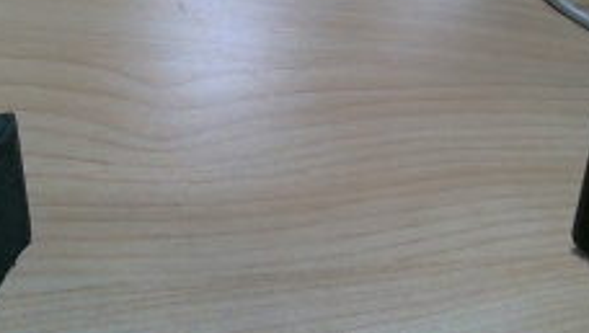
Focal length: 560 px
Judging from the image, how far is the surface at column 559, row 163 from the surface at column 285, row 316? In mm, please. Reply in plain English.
The straight-line distance between the surface at column 559, row 163 and the surface at column 285, row 316 is 131 millimetres.

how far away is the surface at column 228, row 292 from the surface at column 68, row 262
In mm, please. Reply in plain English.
The estimated distance from the surface at column 228, row 292 to the surface at column 68, row 262 is 40 millimetres.

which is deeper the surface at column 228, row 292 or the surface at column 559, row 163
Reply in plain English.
Between the surface at column 228, row 292 and the surface at column 559, row 163, the more distant from the lens is the surface at column 559, row 163.

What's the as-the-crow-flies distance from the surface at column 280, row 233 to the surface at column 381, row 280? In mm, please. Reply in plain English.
Measured in 3D, the distance from the surface at column 280, row 233 to the surface at column 381, row 280 is 30 millimetres.

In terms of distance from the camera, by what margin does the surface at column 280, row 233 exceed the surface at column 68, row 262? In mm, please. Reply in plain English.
Depth-wise, the surface at column 280, row 233 exceeds the surface at column 68, row 262 by 24 millimetres.

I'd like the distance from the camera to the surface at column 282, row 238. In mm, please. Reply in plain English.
Relative to the camera, the surface at column 282, row 238 sits at a depth of 157 millimetres.

